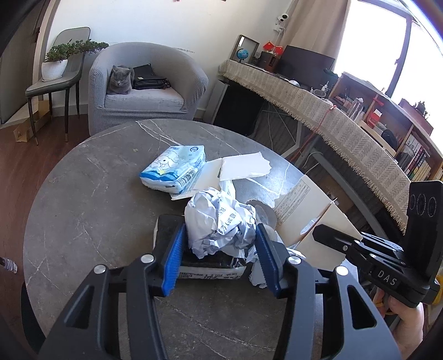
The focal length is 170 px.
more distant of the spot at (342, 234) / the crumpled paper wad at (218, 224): The spot at (342, 234).
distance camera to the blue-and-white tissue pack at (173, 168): 0.180m.
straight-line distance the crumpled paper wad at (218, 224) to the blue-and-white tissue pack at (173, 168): 0.102m.
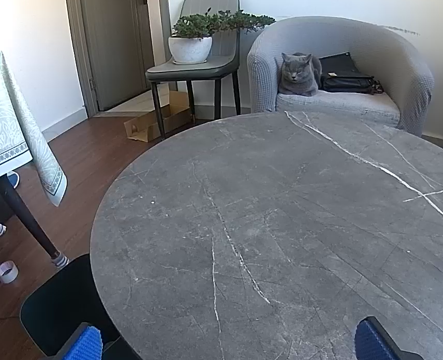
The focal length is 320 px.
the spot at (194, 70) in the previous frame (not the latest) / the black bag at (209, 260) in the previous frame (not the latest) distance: 1.077m.
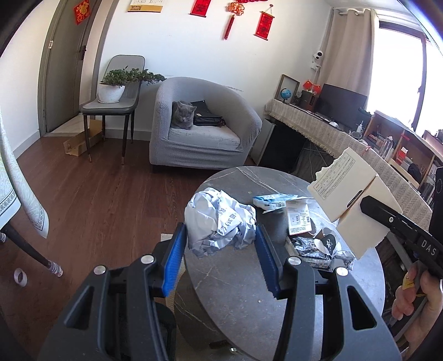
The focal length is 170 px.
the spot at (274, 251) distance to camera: 0.085m.
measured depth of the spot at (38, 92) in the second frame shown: 1.960m.
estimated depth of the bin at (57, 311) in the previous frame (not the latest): 0.562m.
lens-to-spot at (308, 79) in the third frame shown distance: 1.489m.
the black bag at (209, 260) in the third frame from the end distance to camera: 0.112m.
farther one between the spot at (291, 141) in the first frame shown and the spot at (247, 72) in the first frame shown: The spot at (291, 141) in the first frame shown.
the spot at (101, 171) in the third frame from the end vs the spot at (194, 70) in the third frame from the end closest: The spot at (101, 171) in the third frame from the end.
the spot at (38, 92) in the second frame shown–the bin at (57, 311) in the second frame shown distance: 1.936m.
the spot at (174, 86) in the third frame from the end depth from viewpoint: 1.011m.
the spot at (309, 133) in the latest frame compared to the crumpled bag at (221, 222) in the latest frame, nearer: The crumpled bag at (221, 222) in the latest frame.
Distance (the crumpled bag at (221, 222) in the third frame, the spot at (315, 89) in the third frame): 2.036m.
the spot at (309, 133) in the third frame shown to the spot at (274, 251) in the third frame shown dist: 1.303m.
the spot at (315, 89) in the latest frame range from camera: 1.466m.
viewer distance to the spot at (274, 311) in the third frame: 0.154m.
